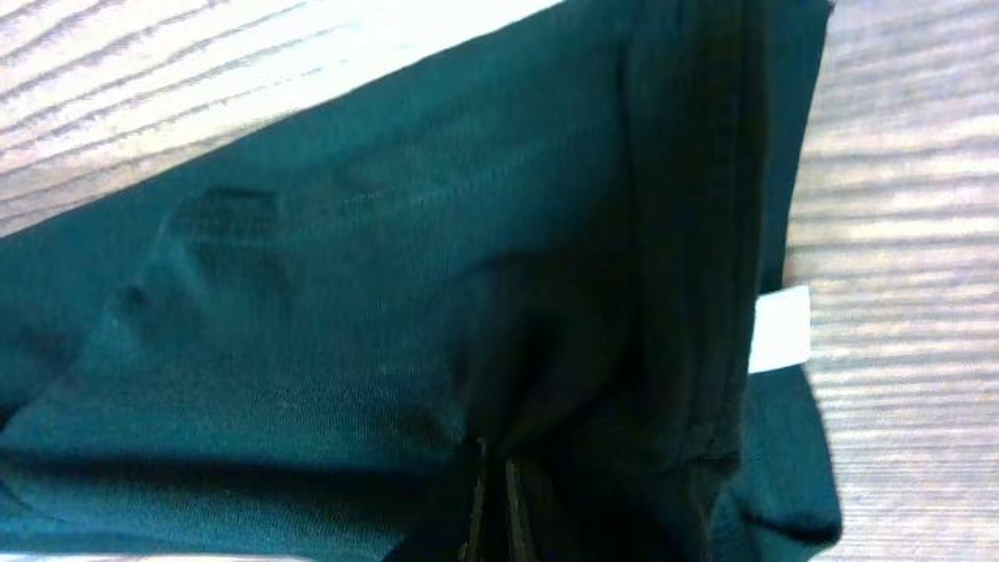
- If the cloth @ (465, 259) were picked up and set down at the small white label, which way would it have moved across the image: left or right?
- Right.
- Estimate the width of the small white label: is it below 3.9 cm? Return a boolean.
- True
